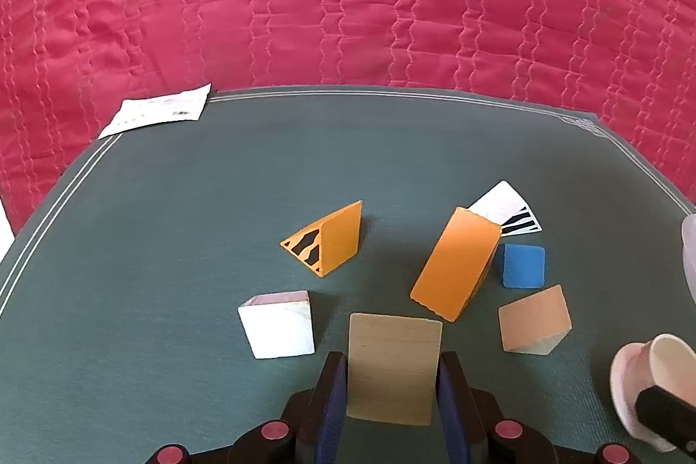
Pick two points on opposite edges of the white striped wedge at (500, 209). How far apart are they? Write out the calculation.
True size ~ 4.1 cm
Opposite edges: (486, 193), (523, 234)
Apparent size = sqrt((523 - 486)**2 + (234 - 193)**2) = 55 px
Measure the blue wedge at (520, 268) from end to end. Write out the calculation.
True size ~ 2.8 cm
Opposite edges: (520, 289), (522, 244)
Apparent size = sqrt((522 - 520)**2 + (289 - 244)**2) = 45 px
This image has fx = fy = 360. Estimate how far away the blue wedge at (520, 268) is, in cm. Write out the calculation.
Depth = focal length * true size / apparent size = 360 * 2.8 / 45 = 22.4 cm
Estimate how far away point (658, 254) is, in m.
0.269
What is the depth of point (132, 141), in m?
0.314
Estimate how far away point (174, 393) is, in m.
0.141
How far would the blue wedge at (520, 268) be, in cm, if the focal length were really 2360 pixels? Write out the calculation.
Depth = focal length * true size / apparent size = 2360 * 2.8 / 45 = 146.8 cm
